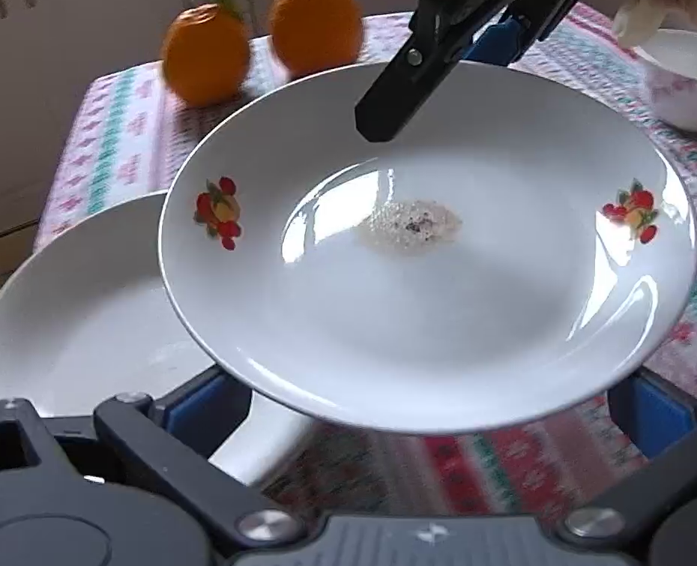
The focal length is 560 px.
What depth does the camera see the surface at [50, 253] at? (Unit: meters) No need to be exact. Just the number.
0.26

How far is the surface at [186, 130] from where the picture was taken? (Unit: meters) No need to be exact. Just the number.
0.41

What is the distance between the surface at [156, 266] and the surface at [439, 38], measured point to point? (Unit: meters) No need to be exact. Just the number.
0.19

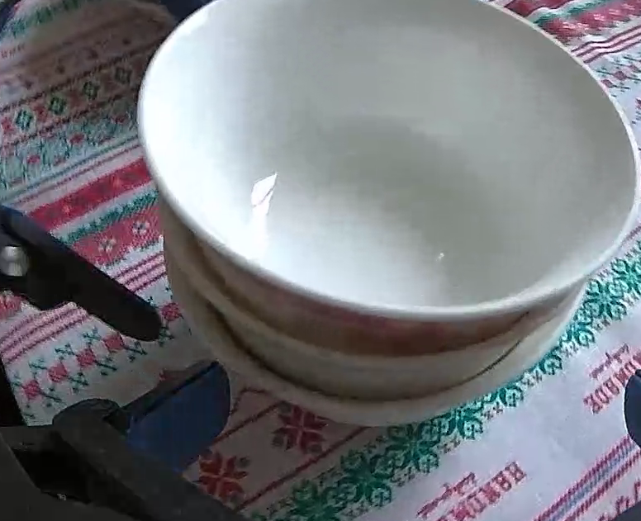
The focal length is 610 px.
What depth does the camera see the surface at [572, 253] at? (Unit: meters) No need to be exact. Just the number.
0.12

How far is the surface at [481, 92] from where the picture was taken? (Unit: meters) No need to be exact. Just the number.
0.15

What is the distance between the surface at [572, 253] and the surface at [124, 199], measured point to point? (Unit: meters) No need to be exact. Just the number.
0.17

